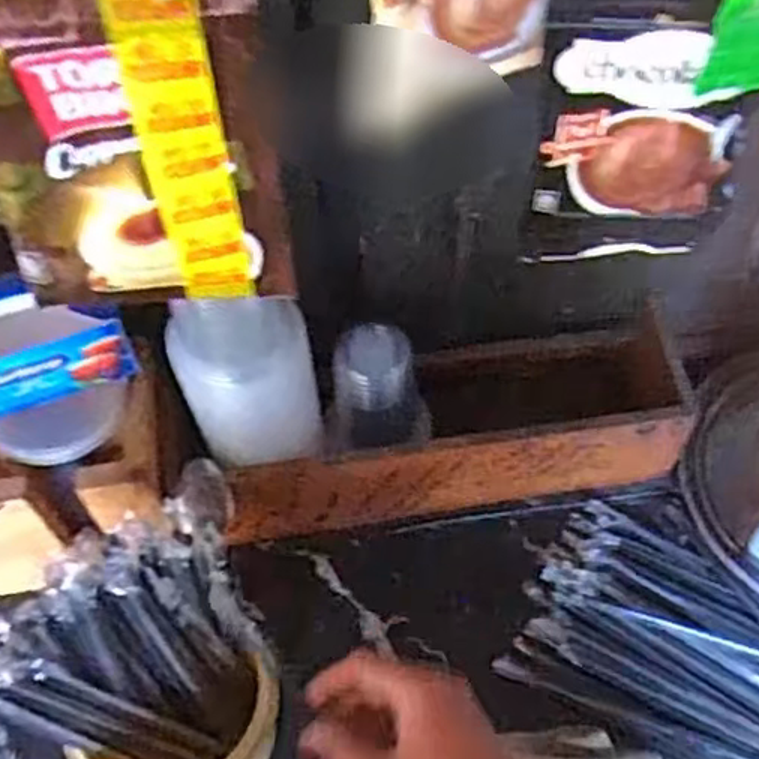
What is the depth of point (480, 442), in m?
0.712
